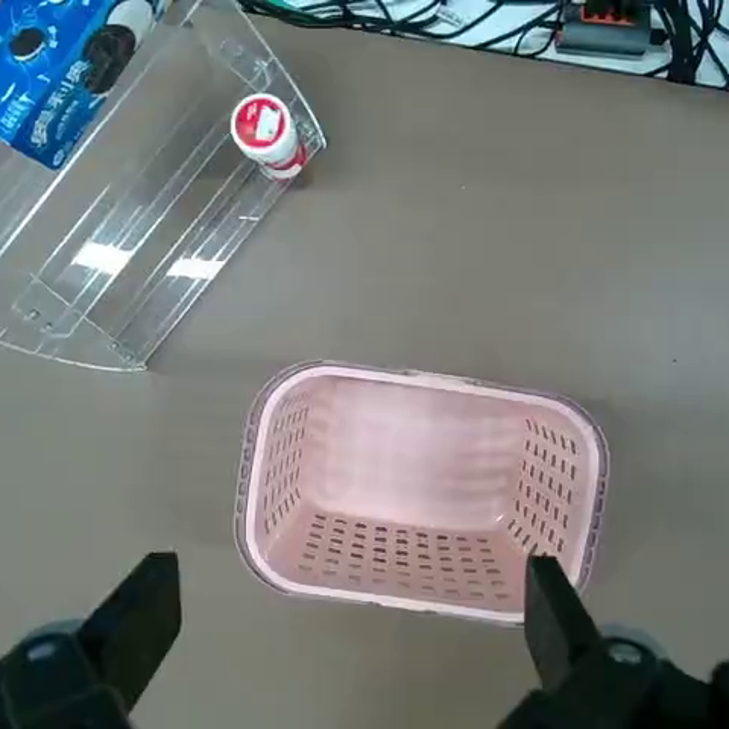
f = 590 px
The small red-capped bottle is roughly fifty-four millimetres across.
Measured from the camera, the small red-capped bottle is five hundred twenty millimetres away.
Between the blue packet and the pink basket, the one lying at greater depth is the pink basket.
